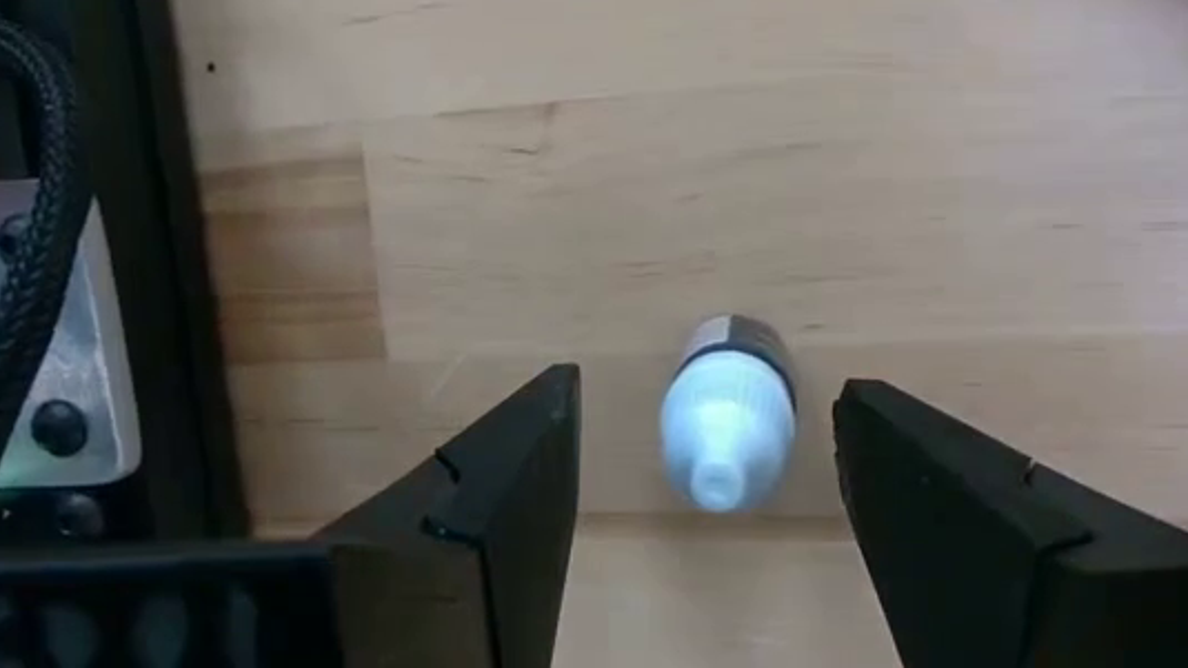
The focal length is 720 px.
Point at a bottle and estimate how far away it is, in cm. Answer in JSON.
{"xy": [729, 402], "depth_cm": 8.9}
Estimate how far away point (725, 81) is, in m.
0.127
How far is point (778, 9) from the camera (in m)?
0.123
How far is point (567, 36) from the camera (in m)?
0.131
